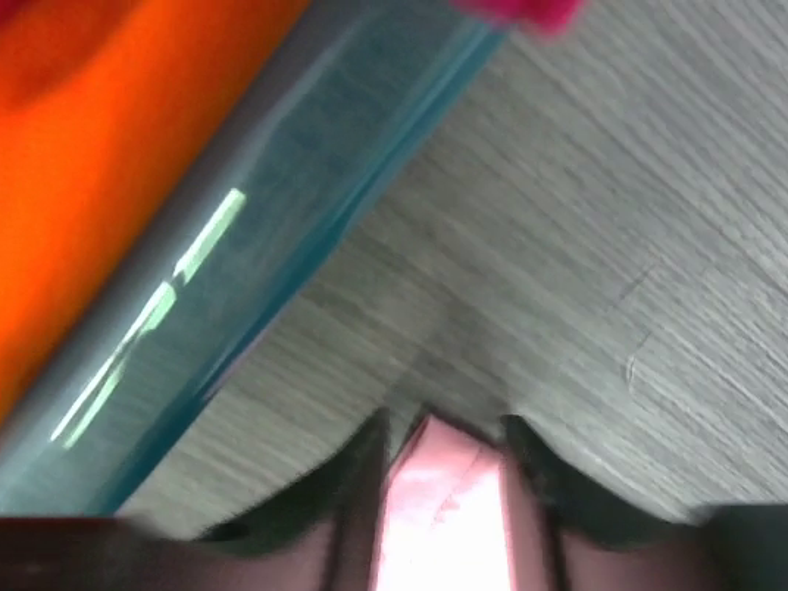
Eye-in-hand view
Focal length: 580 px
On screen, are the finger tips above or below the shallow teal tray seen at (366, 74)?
below
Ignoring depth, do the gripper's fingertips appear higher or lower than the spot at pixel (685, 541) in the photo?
higher
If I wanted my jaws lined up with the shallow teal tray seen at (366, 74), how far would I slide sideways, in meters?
left 0.005 m
